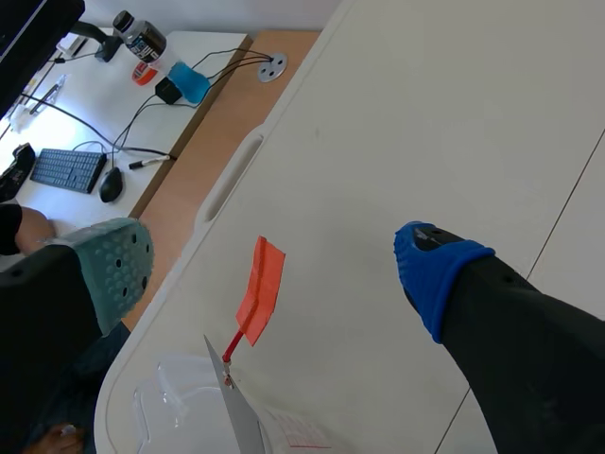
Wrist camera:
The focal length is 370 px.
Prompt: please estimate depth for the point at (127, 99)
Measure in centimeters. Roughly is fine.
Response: 105 cm

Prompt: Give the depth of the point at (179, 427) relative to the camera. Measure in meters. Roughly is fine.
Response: 0.20 m

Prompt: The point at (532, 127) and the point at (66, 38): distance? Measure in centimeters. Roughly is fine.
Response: 183 cm

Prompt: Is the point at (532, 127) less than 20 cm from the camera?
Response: no

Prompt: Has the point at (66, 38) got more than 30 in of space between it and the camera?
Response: yes

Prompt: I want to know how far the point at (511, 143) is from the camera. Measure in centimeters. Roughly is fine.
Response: 24 cm

